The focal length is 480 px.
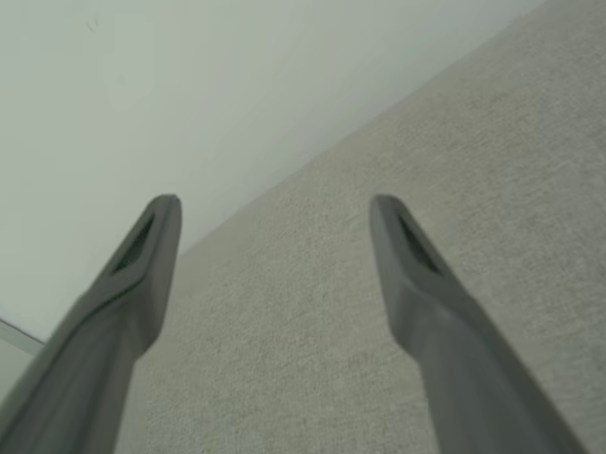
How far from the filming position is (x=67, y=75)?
59.4 centimetres

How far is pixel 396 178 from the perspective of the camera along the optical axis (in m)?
0.340

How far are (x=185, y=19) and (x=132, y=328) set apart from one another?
0.542m

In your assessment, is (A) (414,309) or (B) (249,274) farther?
(B) (249,274)

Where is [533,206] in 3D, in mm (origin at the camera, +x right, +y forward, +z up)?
(114, 246, 11)

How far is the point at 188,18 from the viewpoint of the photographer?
0.540 metres

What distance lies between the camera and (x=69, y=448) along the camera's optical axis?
6.1cm

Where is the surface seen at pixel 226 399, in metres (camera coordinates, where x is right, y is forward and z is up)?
(-0.050, 0.315, -0.110)

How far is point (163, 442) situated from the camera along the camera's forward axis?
334 millimetres

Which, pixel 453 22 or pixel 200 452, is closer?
pixel 200 452

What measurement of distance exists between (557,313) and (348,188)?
0.197 m

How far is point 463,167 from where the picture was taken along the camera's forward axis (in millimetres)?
299

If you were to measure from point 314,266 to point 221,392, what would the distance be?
0.341 feet

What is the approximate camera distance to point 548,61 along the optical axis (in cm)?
31.2

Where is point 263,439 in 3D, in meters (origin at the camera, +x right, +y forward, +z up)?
(-0.022, 0.273, -0.116)

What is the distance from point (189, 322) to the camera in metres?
0.414

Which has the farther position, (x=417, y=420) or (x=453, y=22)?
(x=453, y=22)

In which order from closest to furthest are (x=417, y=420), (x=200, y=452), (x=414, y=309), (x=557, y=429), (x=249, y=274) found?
(x=557, y=429), (x=414, y=309), (x=417, y=420), (x=200, y=452), (x=249, y=274)

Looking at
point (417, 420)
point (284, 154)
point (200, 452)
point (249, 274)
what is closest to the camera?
point (417, 420)

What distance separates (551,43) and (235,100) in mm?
385

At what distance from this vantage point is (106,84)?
60.1 cm

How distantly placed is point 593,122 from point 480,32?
33.7 cm
